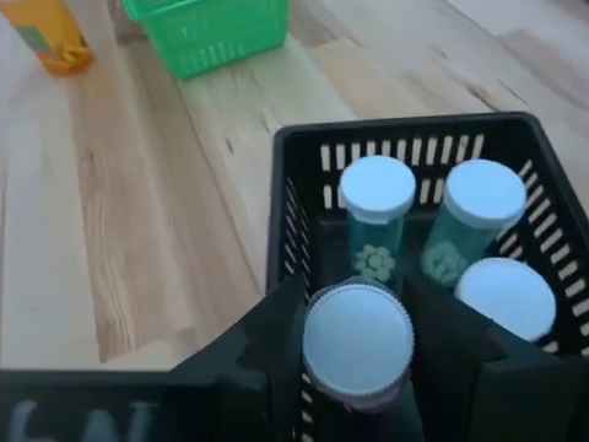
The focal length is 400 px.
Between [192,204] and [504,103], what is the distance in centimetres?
20.5

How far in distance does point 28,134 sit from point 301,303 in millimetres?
281

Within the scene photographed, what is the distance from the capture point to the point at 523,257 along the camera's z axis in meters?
0.168

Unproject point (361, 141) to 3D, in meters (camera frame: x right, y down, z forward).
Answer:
(0.031, -0.036, 0.182)

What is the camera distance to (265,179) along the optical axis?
236 mm

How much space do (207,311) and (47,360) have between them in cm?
7.7

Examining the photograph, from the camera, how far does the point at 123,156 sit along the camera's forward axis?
0.852 feet

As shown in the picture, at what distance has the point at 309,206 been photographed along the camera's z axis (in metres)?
0.205

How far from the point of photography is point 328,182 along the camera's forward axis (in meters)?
0.198

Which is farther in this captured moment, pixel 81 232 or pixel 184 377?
pixel 81 232

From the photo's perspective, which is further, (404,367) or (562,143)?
(562,143)

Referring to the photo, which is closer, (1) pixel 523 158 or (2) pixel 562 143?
(1) pixel 523 158

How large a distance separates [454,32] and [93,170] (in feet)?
0.904

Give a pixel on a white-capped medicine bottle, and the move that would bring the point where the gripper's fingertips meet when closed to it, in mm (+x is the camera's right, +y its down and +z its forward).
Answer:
[356,341], offset (-2, 6, -25)

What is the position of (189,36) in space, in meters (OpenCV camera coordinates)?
(-0.070, -0.124, 0.269)

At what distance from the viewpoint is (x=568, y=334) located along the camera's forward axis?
0.466 ft

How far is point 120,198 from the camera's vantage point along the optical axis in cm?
24.0

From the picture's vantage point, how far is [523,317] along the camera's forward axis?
11.7cm
